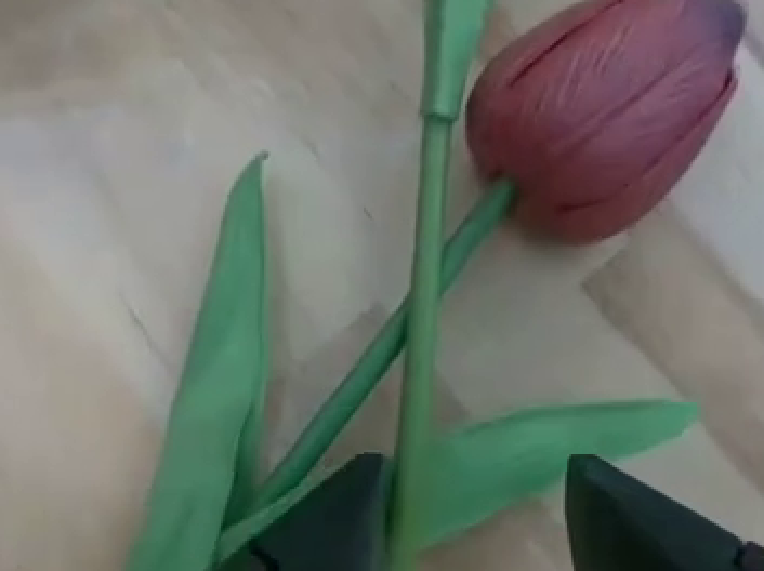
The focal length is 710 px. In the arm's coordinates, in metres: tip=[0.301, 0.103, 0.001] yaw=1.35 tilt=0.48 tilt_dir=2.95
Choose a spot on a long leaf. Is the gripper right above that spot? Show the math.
Long leaf: at (219, 396)
Spot straight below the gripper: (488, 487)
Error right in the image ~ -0.044 m
Error up in the image ~ 0.015 m
Image right, in the arm's axes = (cos(yaw), sin(yaw)) = (cos(1.35), sin(1.35)) = (0.219, 0.976)
Image up, in the arm's axes = (-sin(yaw), cos(yaw)) = (-0.976, 0.219)
Move = error right * image right + error up * image up = -0.044 * (0.219, 0.976) + 0.015 * (-0.976, 0.219) = (-0.024, -0.040) m
Target = tip + move = (0.301, 0.103) + (-0.024, -0.040) = (0.277, 0.063) m
Length of the move = sqrt((-0.024)**2 + (-0.040)**2) = 0.047 m
Lined up (within 0.02 m)? 0.047 >= 0.02, so no
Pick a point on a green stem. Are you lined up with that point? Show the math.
Green stem: at (488, 213)
Spot straight below the gripper: (488, 487)
Error right in the image ~ 0.001 m
Error up in the image ~ 0.046 m
Image right, in the arm's axes = (cos(yaw), sin(yaw)) = (cos(1.35), sin(1.35)) = (0.219, 0.976)
Image up, in the arm's axes = (-sin(yaw), cos(yaw)) = (-0.976, 0.219)
Move = error right * image right + error up * image up = 0.001 * (0.219, 0.976) + 0.046 * (-0.976, 0.219) = (-0.045, 0.011) m
Target = tip + move = (0.301, 0.103) + (-0.045, 0.011) = (0.256, 0.114) m
Length of the move = sqrt((-0.045)**2 + 0.011**2) = 0.046 m
Lined up (within 0.02 m)? 0.046 >= 0.02, so no
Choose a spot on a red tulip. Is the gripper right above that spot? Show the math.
Red tulip: at (598, 98)
Spot straight below the gripper: (488, 487)
Error right in the image ~ 0.017 m
Error up in the image ~ 0.058 m
Image right, in the arm's axes = (cos(yaw), sin(yaw)) = (cos(1.35), sin(1.35)) = (0.219, 0.976)
Image up, in the arm's axes = (-sin(yaw), cos(yaw)) = (-0.976, 0.219)
Move = error right * image right + error up * image up = 0.017 * (0.219, 0.976) + 0.058 * (-0.976, 0.219) = (-0.053, 0.029) m
Target = tip + move = (0.301, 0.103) + (-0.053, 0.029) = (0.248, 0.132) m
Length of the move = sqrt((-0.053)**2 + 0.029**2) = 0.060 m
Lined up (within 0.02 m)? 0.060 >= 0.02, so no
